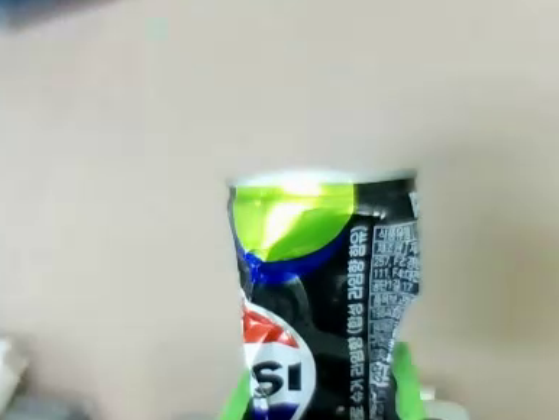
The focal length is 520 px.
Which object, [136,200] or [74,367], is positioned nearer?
[136,200]

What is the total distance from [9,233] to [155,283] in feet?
0.541

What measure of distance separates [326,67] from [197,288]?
176mm

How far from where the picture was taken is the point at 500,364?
303 mm

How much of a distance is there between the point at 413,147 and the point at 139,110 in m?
0.196

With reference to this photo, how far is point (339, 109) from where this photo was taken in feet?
1.064

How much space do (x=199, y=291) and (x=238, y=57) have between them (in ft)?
0.542

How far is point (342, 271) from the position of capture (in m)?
0.118

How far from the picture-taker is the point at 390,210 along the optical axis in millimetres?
120

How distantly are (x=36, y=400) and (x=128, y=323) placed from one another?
4.94 inches

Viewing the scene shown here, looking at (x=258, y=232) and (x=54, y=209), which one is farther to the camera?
(x=54, y=209)

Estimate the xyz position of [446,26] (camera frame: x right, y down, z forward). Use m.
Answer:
(0.099, -0.113, 0.297)

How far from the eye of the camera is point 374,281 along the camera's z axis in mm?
119

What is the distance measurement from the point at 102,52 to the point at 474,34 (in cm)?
26.8

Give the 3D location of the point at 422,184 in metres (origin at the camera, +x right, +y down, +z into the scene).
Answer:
(0.086, -0.016, 0.311)

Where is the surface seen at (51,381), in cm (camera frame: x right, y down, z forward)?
(-21.2, 15.3, 43.6)

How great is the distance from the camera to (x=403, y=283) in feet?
0.402

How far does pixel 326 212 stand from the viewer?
11.8 centimetres

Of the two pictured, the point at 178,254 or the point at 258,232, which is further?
the point at 178,254

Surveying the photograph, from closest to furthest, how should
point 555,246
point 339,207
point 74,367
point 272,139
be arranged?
1. point 339,207
2. point 555,246
3. point 272,139
4. point 74,367

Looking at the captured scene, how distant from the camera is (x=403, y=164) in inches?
12.35

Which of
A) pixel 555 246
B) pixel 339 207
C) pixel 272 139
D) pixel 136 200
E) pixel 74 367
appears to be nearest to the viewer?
pixel 339 207

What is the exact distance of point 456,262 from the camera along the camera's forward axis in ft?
1.010
